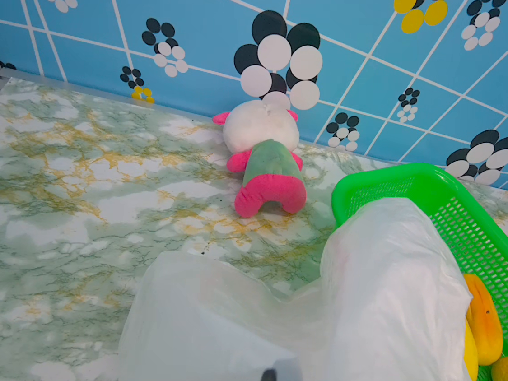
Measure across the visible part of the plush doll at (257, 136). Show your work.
True size ~ 15.9 cm
Opposite edges: (253, 100), (265, 202)
Size in the image = sqrt((265 - 253)**2 + (202 - 100)**2) = 103 px
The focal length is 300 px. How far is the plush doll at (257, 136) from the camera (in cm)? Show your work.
Distance = focal length * true size / size in the image = 300 * 15.9 / 103 = 46.3 cm
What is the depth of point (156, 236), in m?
0.395
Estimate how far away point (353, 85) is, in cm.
54.4
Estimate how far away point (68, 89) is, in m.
0.489
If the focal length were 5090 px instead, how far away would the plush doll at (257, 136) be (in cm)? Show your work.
Distance = focal length * true size / size in the image = 5090 * 15.9 / 103 = 785.7 cm
